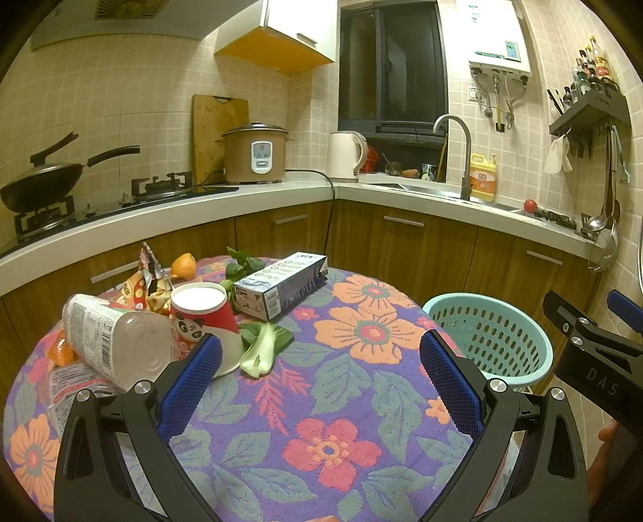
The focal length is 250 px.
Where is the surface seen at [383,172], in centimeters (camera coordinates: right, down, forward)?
(37.0, -55.8, 136.8)

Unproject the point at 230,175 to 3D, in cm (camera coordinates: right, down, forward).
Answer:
(-35.2, -35.1, 87.4)

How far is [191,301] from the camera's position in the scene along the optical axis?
0.589 ft

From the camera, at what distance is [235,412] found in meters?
0.167

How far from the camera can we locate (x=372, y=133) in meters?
1.334

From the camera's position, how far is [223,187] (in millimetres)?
661

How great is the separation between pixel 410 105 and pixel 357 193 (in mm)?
851

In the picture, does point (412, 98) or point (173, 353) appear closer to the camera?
point (173, 353)

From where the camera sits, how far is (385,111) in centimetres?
126.0

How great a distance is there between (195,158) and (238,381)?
1.011 metres

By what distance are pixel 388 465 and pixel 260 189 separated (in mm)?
691

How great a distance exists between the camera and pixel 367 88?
1.289 meters

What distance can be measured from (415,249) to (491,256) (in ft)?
0.860

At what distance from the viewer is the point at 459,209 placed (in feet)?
2.143

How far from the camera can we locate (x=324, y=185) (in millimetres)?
830

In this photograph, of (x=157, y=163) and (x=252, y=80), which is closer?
(x=157, y=163)

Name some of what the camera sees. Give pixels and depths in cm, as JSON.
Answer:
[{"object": "floral table", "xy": [346, 405], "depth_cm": 18.0}, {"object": "upturned red paper cup", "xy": [205, 321], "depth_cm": 17.6}, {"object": "snack wrapper", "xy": [149, 285], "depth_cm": 19.9}, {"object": "blue-white carton", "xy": [281, 285], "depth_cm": 28.6}, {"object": "toppled plastic bottle", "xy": [117, 341], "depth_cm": 11.6}]

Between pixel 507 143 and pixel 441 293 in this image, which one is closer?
pixel 441 293
